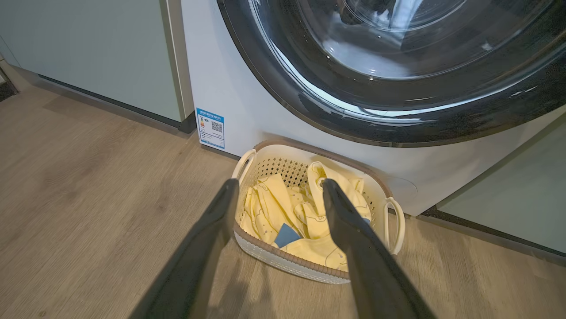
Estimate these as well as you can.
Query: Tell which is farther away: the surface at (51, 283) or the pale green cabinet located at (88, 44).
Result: The pale green cabinet located at (88, 44) lies farther out.
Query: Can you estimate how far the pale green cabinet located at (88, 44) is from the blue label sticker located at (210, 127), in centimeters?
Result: Roughly 29.7 cm.
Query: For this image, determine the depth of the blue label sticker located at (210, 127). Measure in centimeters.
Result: I'd estimate 51.9 cm.
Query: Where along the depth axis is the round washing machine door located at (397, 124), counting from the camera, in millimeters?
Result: The round washing machine door located at (397, 124) sits about 334 mm away.
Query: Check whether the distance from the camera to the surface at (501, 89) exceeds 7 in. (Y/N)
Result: Y
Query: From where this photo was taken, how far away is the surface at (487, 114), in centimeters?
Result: 27.5 cm or so.
